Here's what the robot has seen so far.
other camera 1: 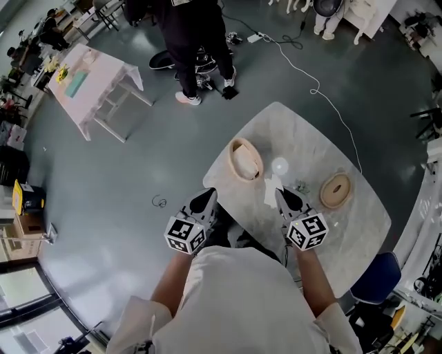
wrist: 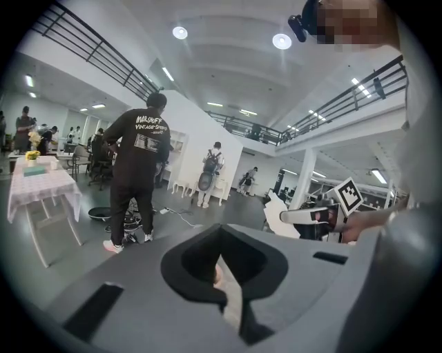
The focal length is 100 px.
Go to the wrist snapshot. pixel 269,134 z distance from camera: 3.59 metres.
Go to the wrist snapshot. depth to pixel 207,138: 2.64 metres.
